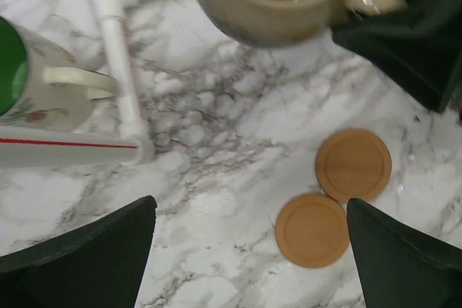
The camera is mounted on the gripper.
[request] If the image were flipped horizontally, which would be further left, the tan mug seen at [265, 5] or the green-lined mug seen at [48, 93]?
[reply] The tan mug
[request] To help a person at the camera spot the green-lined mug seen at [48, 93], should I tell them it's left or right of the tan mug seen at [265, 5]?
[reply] Left
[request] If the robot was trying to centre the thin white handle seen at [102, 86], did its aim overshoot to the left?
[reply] No
